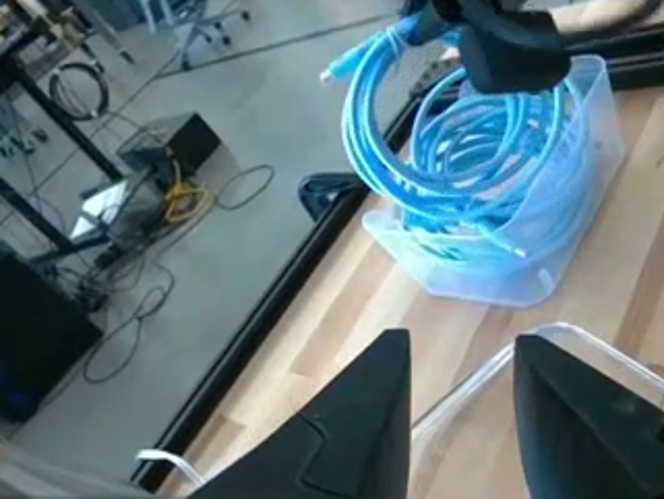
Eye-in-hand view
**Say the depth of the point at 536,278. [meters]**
0.443

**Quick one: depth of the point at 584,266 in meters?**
0.452

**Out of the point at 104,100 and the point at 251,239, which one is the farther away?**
point at 104,100

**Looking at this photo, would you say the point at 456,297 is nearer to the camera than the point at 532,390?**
no

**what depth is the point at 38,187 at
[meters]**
4.030

